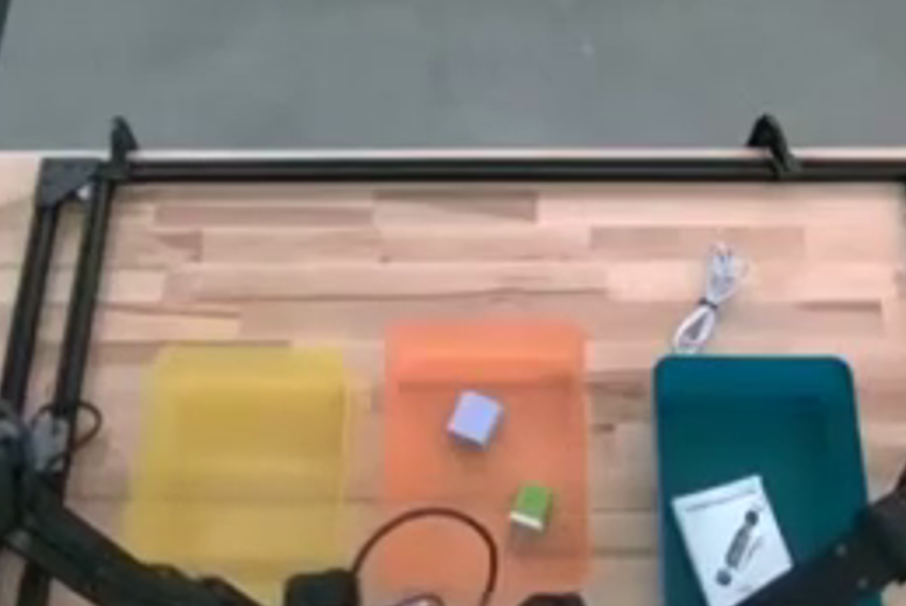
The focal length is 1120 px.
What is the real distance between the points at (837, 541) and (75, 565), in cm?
47.3
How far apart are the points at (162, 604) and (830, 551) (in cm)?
43.4
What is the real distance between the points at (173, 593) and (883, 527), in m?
0.459
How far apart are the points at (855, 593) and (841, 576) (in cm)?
1.3
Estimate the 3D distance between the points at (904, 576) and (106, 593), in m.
0.494
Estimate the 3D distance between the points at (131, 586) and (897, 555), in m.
0.480
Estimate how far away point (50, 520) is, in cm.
67.9
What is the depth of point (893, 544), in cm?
66.3
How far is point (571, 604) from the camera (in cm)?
88.4
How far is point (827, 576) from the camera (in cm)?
68.7
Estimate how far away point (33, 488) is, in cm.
66.9
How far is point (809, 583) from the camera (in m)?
0.693
